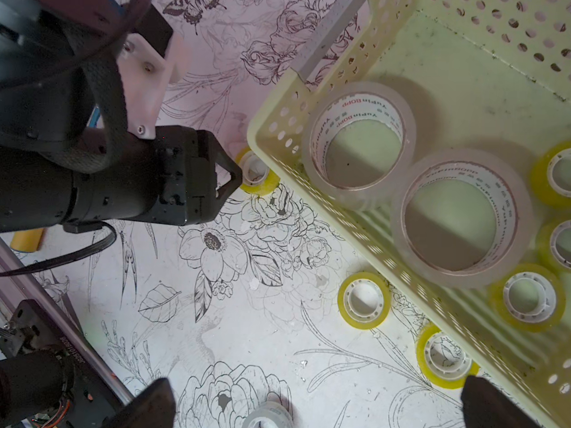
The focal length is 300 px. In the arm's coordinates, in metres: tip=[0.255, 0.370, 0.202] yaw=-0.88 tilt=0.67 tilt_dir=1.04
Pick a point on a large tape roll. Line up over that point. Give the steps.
Large tape roll: pixel (364, 100)
Spot straight below the gripper: (373, 321)
Error right in the picture ≈ -0.002 m
Error up in the picture ≈ 0.178 m
Picture right, in the arm's axes = (cos(yaw), sin(yaw)) = (cos(-0.88), sin(-0.88)) = (0.637, -0.771)
Picture up, in the arm's axes = (-sin(yaw), cos(yaw)) = (0.771, 0.637)
Move = error right * picture right + error up * picture up = -0.002 * (0.637, -0.771) + 0.178 * (0.771, 0.637) = (0.136, 0.115) m
Target = tip + move = (0.255, 0.370) + (0.136, 0.115) = (0.391, 0.485) m
Distance to move = sqrt(0.136^2 + 0.115^2) = 0.178 m
Lined up to begin with (within 0.02 m)? 0.178 >= 0.02, so no
